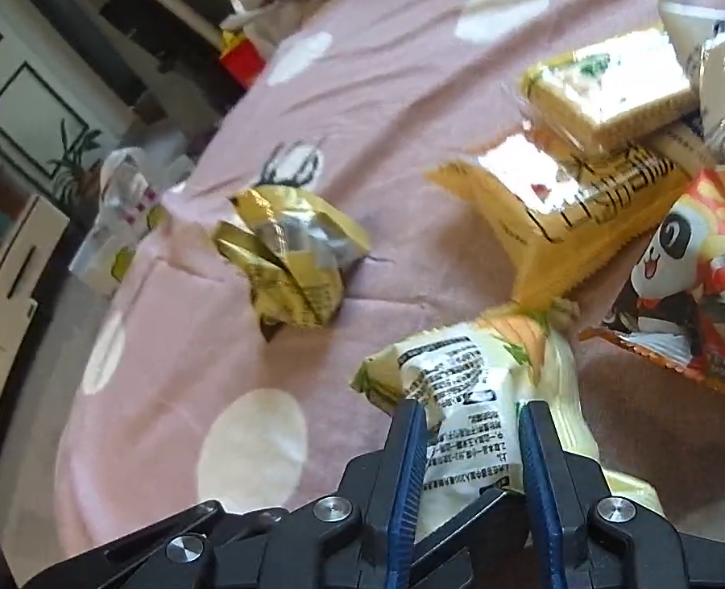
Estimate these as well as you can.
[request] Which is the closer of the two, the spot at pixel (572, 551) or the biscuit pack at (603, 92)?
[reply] The spot at pixel (572, 551).
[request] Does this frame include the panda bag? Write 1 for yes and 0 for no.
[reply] 1
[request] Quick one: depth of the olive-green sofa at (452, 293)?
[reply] I can't spot any olive-green sofa.
